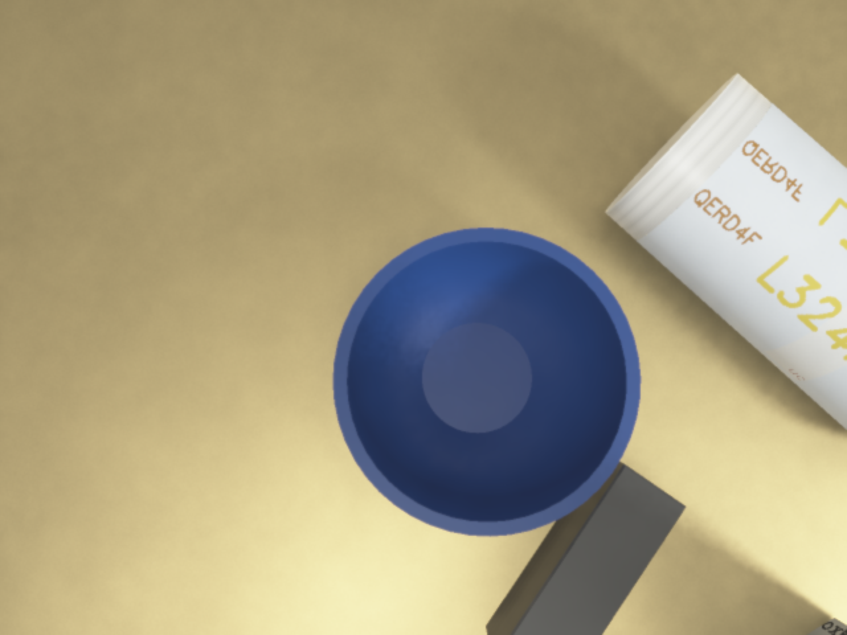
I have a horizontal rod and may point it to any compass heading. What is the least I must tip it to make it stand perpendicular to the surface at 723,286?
roughly 22°
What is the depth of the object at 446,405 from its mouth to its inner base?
roughly 4 cm
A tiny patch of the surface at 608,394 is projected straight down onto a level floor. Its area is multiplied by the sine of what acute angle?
roughly 13°
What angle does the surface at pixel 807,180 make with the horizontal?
roughly 14°
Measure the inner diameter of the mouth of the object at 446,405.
roughly 9 cm
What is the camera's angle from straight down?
roughly 4°
